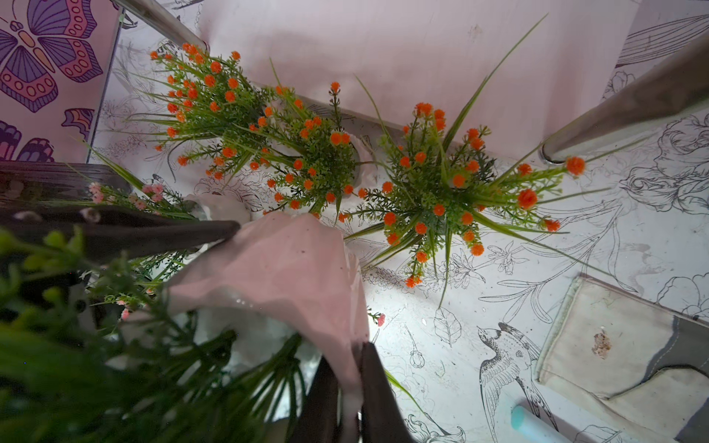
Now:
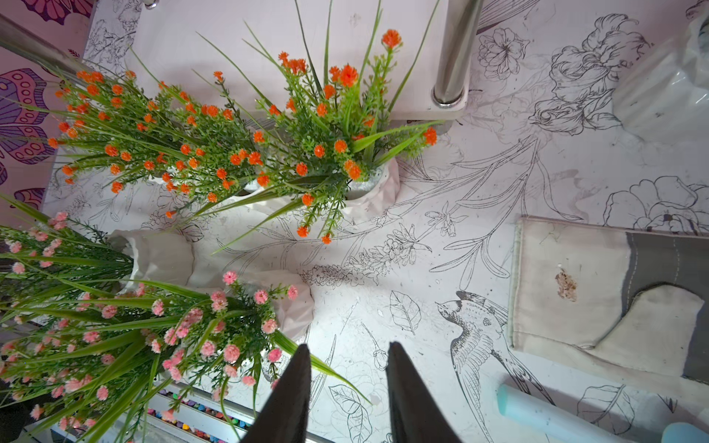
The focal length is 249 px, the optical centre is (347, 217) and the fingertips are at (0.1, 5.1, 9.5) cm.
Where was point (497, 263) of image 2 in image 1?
[544, 308]
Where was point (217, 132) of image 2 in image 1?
[325, 149]
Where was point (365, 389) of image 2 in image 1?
[398, 377]
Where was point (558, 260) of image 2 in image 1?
[603, 322]
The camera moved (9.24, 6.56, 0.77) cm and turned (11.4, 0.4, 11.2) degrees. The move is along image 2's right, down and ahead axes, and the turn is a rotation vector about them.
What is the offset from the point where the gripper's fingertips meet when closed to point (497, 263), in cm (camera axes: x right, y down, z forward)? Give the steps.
In image 1: (544, 308)
Lens distortion: small
Corrected for the turn = (544, 308) rotated by (-11.4, -0.4, -11.2) degrees = (577, 323)
Parallax in x = 577 - 497 = 80 px
Pixels from centre = 577 - 347 = 230 px
Depth = (focal length * move right - pixels from centre * move ahead) / parallax = (249 * 9.24 - 230 * 0.77) / 80 = (2300.76 - 177.1) / 80 = 2123.66 / 80 = 26.5 cm
Right of the camera ≈ 16.0 cm
Down from the camera ≈ 4.5 cm
From the fingertips = (right, down, depth) - fingertips = (16.0, 4.5, 26.5) - (0.1, 5.1, 9.5) = (15.9, -0.6, 17.0) cm
Would closing now pinch that exact spot? no
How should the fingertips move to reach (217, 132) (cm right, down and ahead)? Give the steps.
In image 1: (325, 149)
Lens distortion: small
Corrected for the turn = (325, 149) rotated by (-11.4, -0.4, -11.2) degrees = (316, 205)
Parallax in x = 316 - 217 = 99 px
Pixels from centre = 316 - 347 = -31 px
Depth = (focal length * move right - pixels from centre * move ahead) / parallax = (249 * 9.24 - (-31) * 0.77) / 99 = (2300.76 - (-23.87)) / 99 = 2324.63 / 99 = 23.5 cm
Right of the camera ≈ -12.3 cm
Down from the camera ≈ -7.4 cm
From the fingertips = (right, down, depth) - fingertips = (-12.3, -7.4, 23.5) - (0.1, 5.1, 9.5) = (-12.4, -12.5, 14.0) cm
Would closing now pinch that exact spot? no
